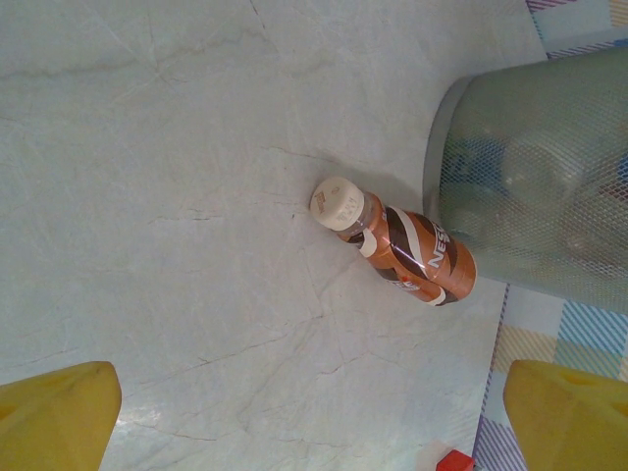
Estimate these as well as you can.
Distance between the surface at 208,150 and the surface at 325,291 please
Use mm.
about 135 mm
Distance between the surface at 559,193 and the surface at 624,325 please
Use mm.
about 464 mm
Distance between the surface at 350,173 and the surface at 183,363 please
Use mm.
about 169 mm
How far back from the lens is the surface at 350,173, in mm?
about 282 mm
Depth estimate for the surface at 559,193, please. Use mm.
about 288 mm
